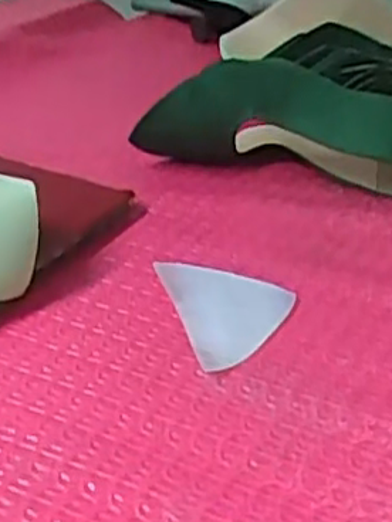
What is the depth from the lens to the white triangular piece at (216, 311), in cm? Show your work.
Edges: (166, 293), (296, 293)
True size across the view: about 8.8 cm
Size in the image = 296 - 166 = 130 px
Focal length: about 850 px
Distance = focal length * true size / size in the image = 850 * 8.8 / 130 = 57.5 cm
